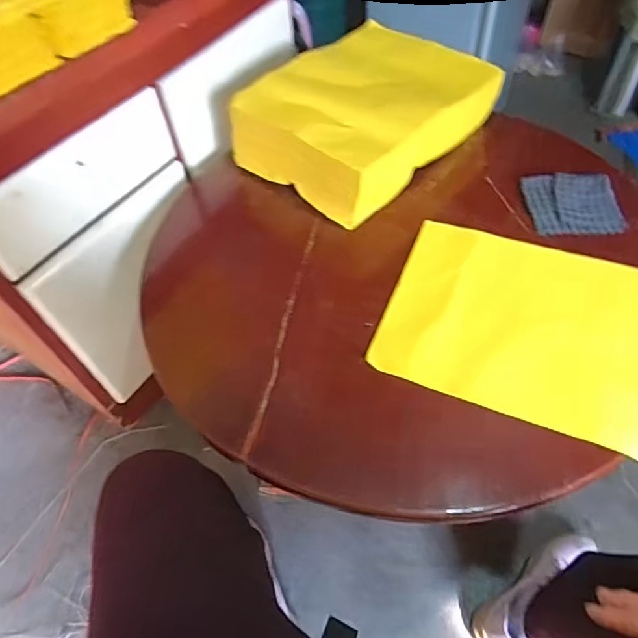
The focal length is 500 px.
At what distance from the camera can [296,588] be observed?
92.6 cm

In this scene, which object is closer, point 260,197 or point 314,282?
point 314,282

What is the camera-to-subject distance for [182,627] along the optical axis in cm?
48.4

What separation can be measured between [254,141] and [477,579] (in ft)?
2.823

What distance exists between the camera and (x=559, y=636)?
0.713m

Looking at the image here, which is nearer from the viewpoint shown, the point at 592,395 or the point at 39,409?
the point at 592,395

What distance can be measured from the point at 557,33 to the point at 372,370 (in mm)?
1916

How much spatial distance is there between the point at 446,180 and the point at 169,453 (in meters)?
0.585

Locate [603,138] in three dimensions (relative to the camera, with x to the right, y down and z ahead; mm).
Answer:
(710, -451, 1244)

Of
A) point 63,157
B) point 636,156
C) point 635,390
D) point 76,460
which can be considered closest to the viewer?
point 635,390

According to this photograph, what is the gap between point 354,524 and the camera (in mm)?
960

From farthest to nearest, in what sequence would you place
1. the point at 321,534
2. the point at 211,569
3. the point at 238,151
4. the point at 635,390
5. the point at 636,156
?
the point at 636,156
the point at 321,534
the point at 238,151
the point at 635,390
the point at 211,569

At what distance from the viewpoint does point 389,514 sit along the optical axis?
0.524 metres

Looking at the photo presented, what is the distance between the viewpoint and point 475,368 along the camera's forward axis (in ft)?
1.980

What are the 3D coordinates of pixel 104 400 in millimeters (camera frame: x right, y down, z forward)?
(-446, 170, 1037)

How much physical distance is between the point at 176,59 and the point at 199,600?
739 mm

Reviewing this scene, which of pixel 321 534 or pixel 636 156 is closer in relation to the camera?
pixel 321 534

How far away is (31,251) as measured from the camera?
2.353 ft

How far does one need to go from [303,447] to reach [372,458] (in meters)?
0.079

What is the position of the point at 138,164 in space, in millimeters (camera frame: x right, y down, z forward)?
(-293, -252, 809)

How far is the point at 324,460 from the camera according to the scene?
55.6 cm

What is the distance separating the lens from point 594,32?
169.3 centimetres

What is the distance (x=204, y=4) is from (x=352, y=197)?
38.8cm
